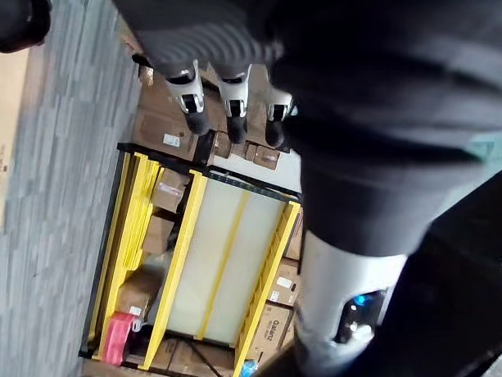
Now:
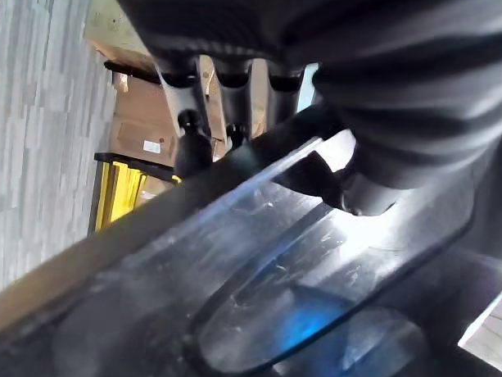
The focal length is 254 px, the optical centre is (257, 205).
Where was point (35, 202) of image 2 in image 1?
[60, 187]
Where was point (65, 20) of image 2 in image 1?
[99, 14]
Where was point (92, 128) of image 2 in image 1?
[116, 119]
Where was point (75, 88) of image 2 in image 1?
[104, 80]
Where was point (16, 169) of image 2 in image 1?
[45, 155]
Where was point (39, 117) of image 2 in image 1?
[69, 107]
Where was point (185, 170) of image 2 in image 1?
moved
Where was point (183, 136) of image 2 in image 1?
moved
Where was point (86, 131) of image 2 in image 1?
[111, 122]
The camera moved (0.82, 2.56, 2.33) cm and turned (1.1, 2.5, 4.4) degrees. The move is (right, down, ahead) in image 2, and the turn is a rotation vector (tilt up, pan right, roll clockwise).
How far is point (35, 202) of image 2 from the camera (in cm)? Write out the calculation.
Match in image 1: (60, 187)
Lens distortion: small
Without the rotation = (60, 187) rotated by (-1.1, -2.5, -4.4) degrees = (41, 207)
Disparity in x = 41 - 35 = 6 px, too small to triangulate
Estimated depth: about 108.6 cm
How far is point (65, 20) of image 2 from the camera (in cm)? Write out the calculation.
Match in image 1: (99, 14)
Lens distortion: small
Without the rotation = (99, 14) rotated by (-1.1, -2.5, -4.4) degrees = (71, 29)
Disparity in y = 29 - 20 = 9 px, too small to triangulate
Estimated depth: about 100.6 cm
